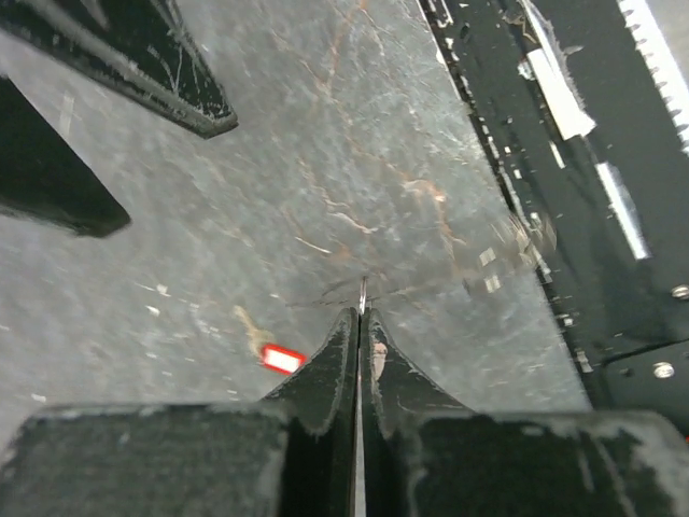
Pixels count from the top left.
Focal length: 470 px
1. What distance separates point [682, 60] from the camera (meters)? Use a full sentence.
From where the picture was taken, point [682, 60] is about 0.293 meters away.
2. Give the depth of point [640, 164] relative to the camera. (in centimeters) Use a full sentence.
The z-distance from the camera to point [640, 164] is 30.3 centimeters.
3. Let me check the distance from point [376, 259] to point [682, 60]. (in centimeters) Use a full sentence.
The segment joining point [376, 259] and point [682, 60] has a length of 25.1 centimeters.
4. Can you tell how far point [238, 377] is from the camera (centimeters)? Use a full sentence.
The distance between the lens and point [238, 377] is 43.7 centimeters.
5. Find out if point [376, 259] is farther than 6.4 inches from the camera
Yep
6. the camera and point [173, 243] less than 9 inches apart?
Nope
